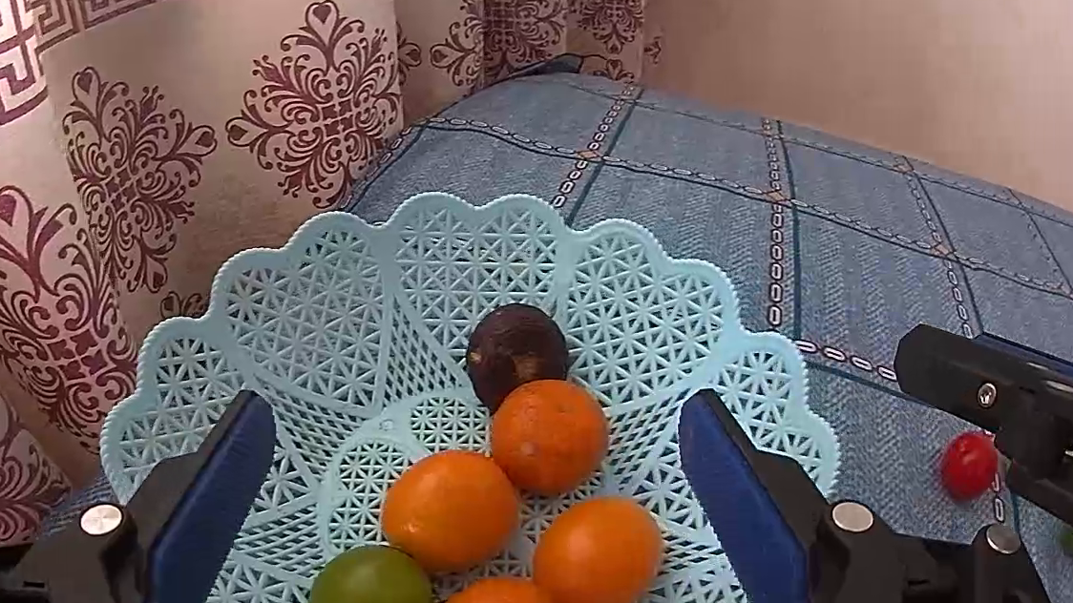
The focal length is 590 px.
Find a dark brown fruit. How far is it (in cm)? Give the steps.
Position in the image: (515, 353)
Edge pixels: (467, 373), (560, 329)
Size in the image = √((560 − 467)² + (373 − 329)²) = 103 px
Real size ≈ 3.8 cm
Depth = focal length × real size ÷ size in the image = 590 × 3.8 ÷ 103 = 21.8 cm
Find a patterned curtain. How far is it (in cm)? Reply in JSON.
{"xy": [50, 153], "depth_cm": 16.3}
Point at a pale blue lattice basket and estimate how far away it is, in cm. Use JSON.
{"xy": [326, 305], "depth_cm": 23.0}
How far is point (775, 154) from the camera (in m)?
0.399
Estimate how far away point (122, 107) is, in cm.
28.8
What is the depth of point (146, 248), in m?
0.330
